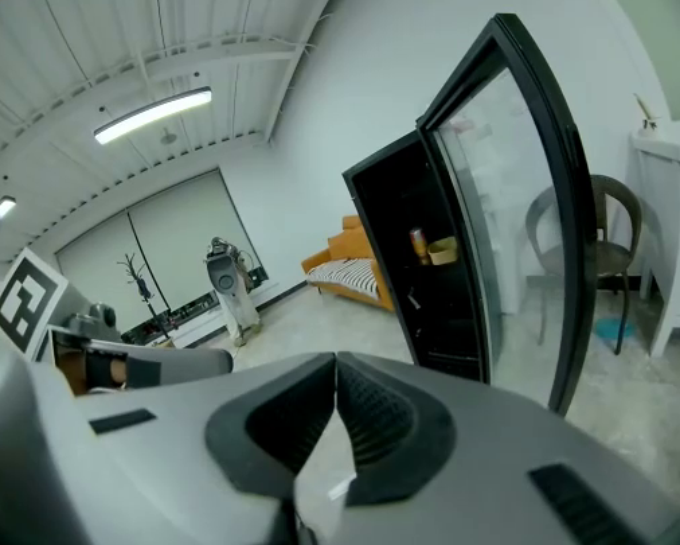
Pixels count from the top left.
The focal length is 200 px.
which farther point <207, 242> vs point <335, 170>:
point <207, 242>
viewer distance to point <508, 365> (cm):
54
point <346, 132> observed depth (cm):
168
